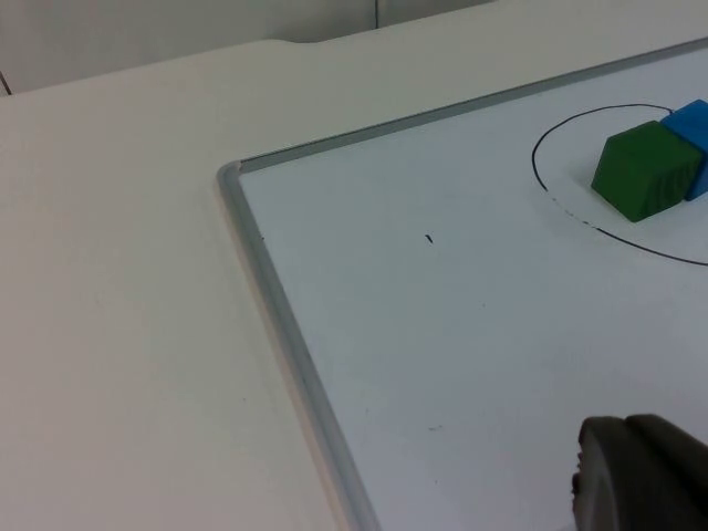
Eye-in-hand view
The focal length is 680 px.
**I need the actual distance from pixel [648, 152] to pixel [648, 224], not the on-screen one. (in centimetres) Return JSON.**
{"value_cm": 5.7}

**What's the range from the camera to pixel [133, 341] (centimetres)? Return JSON.**
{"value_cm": 46.7}

**Which is the closer of the two, pixel [648, 152] or pixel [563, 480]? Return JSON.**
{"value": "pixel [563, 480]"}

**Which is nearer to us in this shot, pixel [660, 281] or pixel [261, 479]? Return JSON.**
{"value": "pixel [261, 479]"}

**Compute the depth of pixel [648, 224] in camera coordinates. (in centimetres) Return JSON.**
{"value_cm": 53.6}

**I need to know: is pixel [199, 123] over 30cm from the camera? Return JSON.**
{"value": true}

**Quick check: how far is pixel [261, 479] from pixel [199, 123] (centimetres)? Return JSON.**
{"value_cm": 36.6}

